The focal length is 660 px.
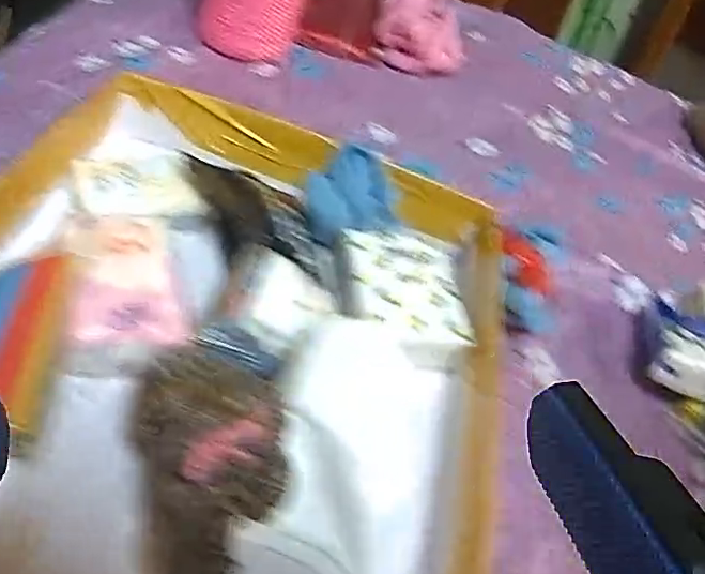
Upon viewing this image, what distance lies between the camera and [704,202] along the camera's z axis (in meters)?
0.57

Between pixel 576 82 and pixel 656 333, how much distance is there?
0.40 metres

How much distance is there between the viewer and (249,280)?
0.27 m

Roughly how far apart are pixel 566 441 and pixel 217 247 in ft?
0.79

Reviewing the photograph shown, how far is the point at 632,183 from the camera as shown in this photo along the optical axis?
53.9 cm

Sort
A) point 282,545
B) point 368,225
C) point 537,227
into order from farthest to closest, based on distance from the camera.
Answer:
point 537,227 → point 368,225 → point 282,545

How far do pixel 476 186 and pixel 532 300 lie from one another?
12.0 centimetres

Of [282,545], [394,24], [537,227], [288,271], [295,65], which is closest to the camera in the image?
[282,545]

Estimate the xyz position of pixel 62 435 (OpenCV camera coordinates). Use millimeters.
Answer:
(-105, 57, 225)

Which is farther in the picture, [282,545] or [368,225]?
[368,225]

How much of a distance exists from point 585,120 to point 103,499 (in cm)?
55.7

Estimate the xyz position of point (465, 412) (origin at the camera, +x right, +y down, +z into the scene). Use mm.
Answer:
(50, 56, 287)

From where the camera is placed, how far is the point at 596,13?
1368 mm

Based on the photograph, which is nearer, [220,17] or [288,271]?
[288,271]

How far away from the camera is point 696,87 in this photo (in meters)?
3.54

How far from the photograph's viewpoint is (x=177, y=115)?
365 millimetres

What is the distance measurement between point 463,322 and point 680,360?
0.466ft

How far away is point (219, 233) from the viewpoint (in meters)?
0.32

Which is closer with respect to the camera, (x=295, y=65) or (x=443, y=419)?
(x=443, y=419)

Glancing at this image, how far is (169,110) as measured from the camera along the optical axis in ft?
1.19

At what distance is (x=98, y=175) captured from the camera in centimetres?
31.1

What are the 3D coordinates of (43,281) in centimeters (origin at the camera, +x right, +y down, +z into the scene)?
(-11.8, 0.0, 23.6)

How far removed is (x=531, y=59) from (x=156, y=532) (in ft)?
2.06
